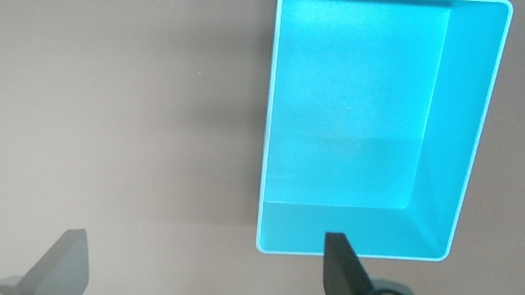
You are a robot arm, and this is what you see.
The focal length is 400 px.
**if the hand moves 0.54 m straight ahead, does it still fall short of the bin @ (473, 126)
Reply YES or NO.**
NO.

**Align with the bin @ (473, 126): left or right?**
Right.

